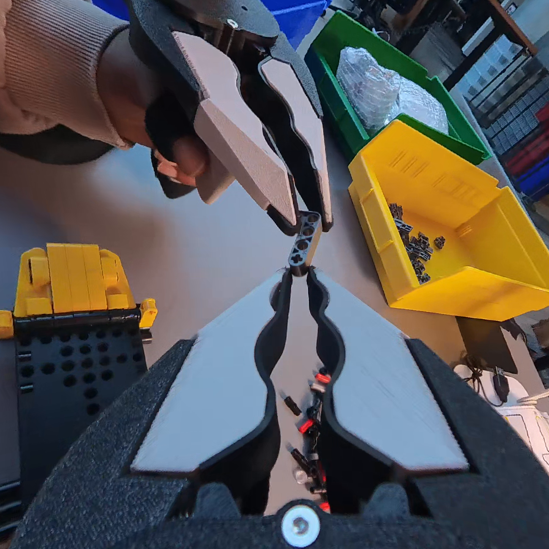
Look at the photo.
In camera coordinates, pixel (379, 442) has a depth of 6.3 centimeters.
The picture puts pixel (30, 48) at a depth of 21.7 centimeters.
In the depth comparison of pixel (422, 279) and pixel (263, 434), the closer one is pixel (263, 434).
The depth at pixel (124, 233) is 26.8 centimeters.
